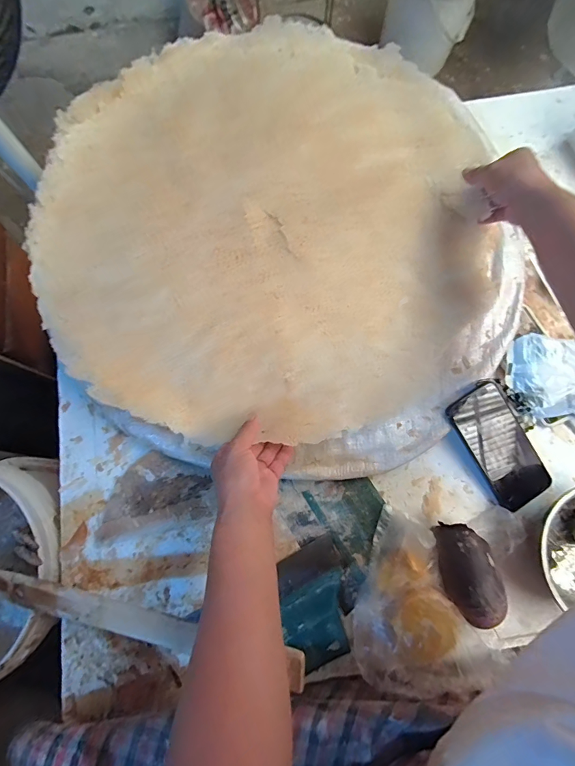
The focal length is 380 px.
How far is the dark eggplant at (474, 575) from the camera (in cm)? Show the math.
Endpoints: (443, 523), (488, 629)
True size ~ 13.9 cm
Size in pixels = sqrt((488 - 443)**2 + (629 - 523)**2) = 115 px
Distance = focal length * true size / size in pixels = 380 * 13.9 / 115 = 45.9 cm
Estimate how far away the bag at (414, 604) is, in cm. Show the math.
Endpoints: (382, 508), (492, 681)
True size ~ 23.7 cm
Size in pixels = sqrt((492 - 382)**2 + (681 - 508)**2) = 205 px
Distance = focal length * true size / size in pixels = 380 * 23.7 / 205 = 43.9 cm
